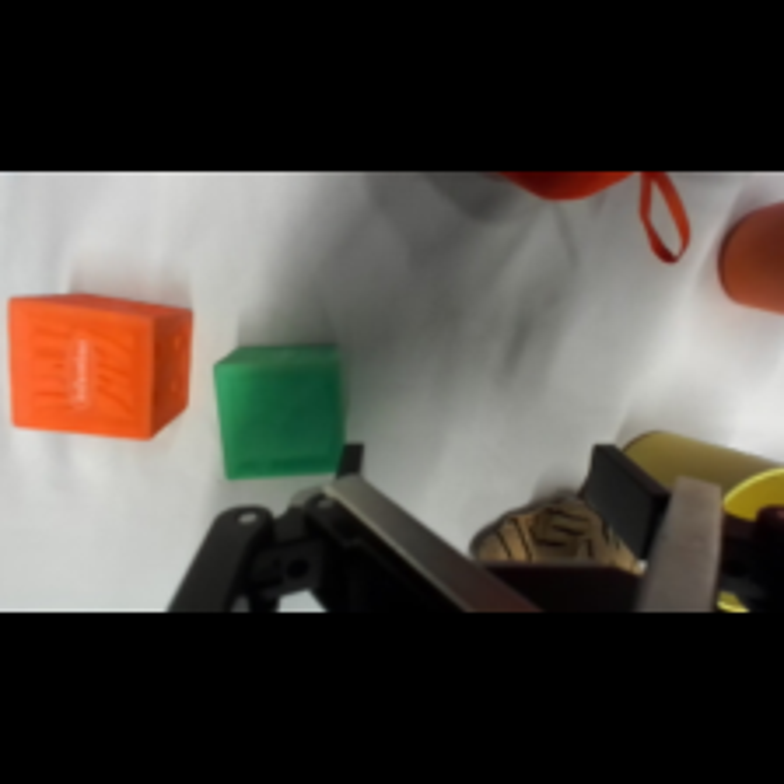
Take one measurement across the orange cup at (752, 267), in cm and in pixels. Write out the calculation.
Physical span ≈ 5.0 cm
Opposite edges: (752, 215), (752, 306)
Span in the image = 306 - 215 = 91 px
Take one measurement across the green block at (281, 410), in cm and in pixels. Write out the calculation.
Physical span ≈ 5.3 cm
Opposite edges: (220, 415), (339, 407)
Span in the image = sqrt((339 - 220)^2 + (415 - 407)^2) = 119 px
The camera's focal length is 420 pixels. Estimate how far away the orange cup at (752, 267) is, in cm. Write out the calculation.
Distance from the camera = focal length * physical span / span in the image = 420 * 5.0 / 91 = 23.1 cm
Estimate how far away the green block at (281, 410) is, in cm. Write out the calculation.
Distance from the camera = focal length * physical span / span in the image = 420 * 5.3 / 119 = 18.7 cm
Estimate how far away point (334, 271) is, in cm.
22.9
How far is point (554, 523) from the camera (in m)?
0.27
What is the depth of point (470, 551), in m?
0.28
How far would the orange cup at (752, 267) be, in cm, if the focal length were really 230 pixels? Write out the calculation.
Distance from the camera = focal length * physical span / span in the image = 230 * 5.0 / 91 = 12.6 cm
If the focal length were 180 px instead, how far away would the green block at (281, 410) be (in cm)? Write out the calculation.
Distance from the camera = focal length * physical span / span in the image = 180 * 5.3 / 119 = 8.0 cm
